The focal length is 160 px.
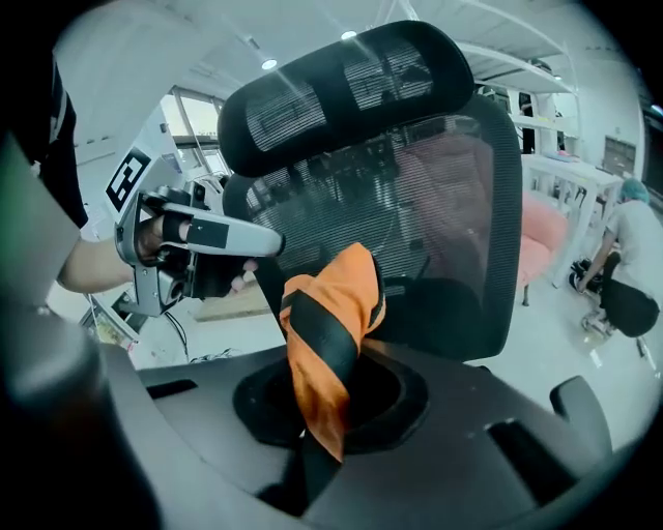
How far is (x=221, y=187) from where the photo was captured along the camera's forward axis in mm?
2708

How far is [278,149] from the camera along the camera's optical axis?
0.202m

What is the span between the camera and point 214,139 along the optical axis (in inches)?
120.05

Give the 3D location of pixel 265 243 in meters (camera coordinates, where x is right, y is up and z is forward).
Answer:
(-0.060, 0.014, 0.129)

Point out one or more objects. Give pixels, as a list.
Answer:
- black strap (316, 341)

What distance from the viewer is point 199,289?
0.474 feet

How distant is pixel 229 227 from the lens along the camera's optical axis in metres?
0.112

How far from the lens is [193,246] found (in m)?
0.102

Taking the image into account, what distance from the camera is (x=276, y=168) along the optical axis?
0.776 ft

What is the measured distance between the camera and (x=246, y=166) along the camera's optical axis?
8.15 inches

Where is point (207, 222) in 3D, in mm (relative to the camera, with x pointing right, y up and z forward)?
(-102, 30, 104)
